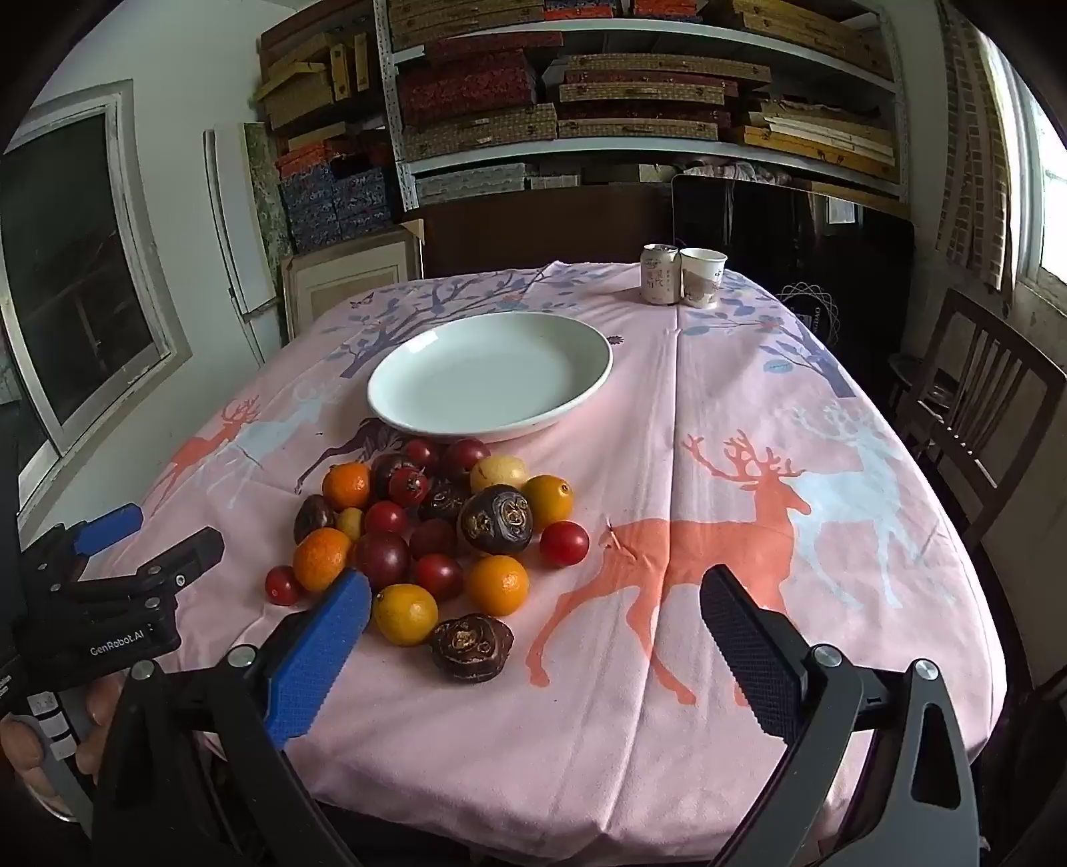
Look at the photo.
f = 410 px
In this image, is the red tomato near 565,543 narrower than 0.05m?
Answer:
yes
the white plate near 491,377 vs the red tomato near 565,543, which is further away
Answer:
white plate
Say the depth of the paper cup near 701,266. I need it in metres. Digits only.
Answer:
0.523
